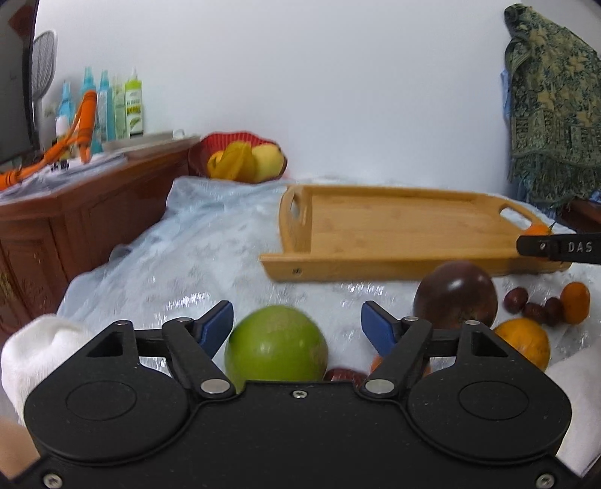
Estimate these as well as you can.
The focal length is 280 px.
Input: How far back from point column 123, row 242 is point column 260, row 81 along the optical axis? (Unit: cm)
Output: 29.2 centimeters
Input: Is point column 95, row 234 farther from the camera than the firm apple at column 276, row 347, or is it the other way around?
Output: Point column 95, row 234
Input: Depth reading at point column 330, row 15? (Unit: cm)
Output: 57.5 centimeters
